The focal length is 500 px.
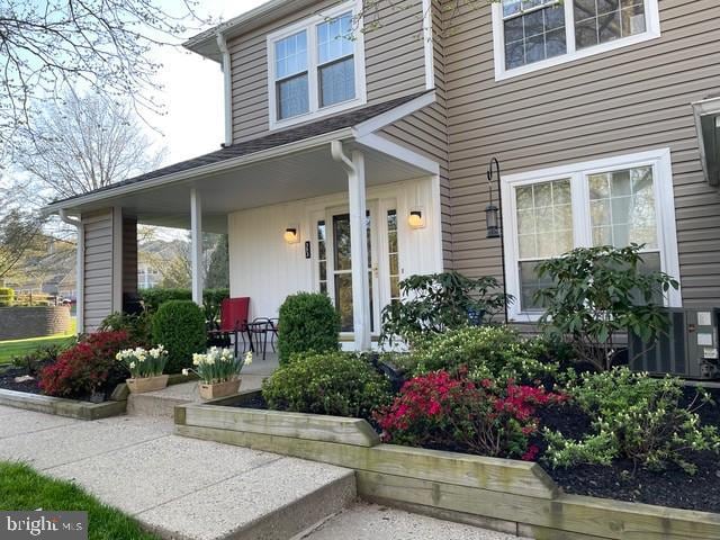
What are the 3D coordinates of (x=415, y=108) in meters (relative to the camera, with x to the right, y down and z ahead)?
(0.65, -1.90, 5.88)

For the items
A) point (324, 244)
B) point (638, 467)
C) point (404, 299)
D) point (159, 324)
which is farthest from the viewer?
point (324, 244)

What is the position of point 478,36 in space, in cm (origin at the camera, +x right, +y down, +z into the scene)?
(152, -299, 642)

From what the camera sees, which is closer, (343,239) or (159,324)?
(159,324)

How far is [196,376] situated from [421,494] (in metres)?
3.36

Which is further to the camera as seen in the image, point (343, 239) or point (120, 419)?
point (343, 239)

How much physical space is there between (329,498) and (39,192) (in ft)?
64.0

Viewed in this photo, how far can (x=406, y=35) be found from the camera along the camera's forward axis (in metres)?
6.47

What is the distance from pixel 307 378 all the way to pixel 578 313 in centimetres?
230

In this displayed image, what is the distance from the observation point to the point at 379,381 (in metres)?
3.76

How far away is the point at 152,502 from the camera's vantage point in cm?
244

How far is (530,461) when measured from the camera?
8.64 feet

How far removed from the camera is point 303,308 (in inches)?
179

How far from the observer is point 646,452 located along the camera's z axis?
263cm

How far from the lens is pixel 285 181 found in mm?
6395

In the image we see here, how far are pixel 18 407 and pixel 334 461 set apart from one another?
153 inches

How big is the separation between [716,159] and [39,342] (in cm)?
1425

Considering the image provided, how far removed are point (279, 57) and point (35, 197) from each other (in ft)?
47.2

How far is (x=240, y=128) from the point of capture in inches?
321

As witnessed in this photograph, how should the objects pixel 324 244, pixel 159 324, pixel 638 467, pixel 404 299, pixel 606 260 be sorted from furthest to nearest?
pixel 324 244
pixel 404 299
pixel 159 324
pixel 606 260
pixel 638 467

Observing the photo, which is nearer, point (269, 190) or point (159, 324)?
point (159, 324)

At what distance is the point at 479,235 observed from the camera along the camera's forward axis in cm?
635

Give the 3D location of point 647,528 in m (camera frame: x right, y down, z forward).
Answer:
(1.19, 1.07, 2.08)
